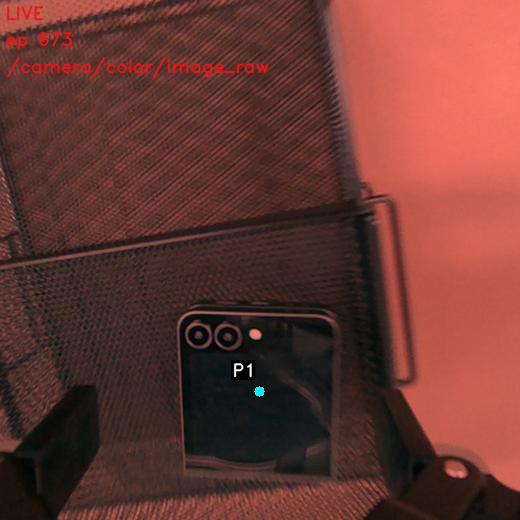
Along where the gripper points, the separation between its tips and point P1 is 1.9 in.
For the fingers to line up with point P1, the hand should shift 0.2 in right.
